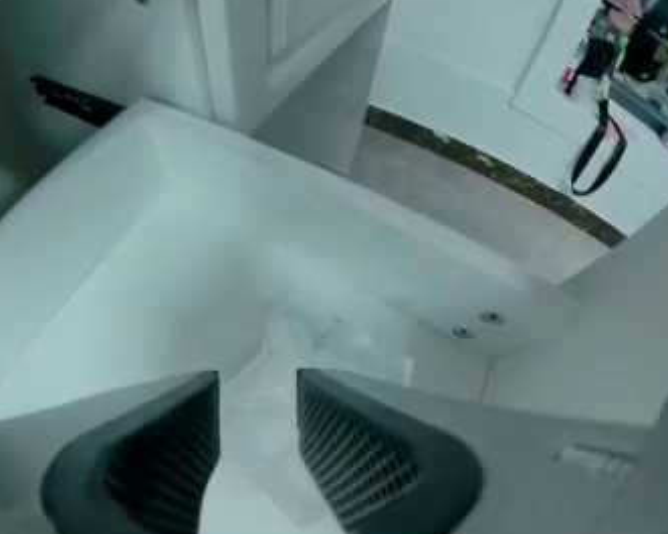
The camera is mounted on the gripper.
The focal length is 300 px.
Query: Can you estimate how far the point at [69, 186] is from the white desk drawer near [49, 281] in m?
Result: 0.071 m
Query: Can you estimate how far the point at [471, 79] is from the point at [45, 295] in m?
Result: 1.097 m
Query: Can you estimate how far the point at [180, 389] is from the point at [412, 99] in m?
Result: 1.089 m
Query: Can you estimate how far the point at [479, 162] is from the point at [37, 65] in m?
Result: 1.276 m
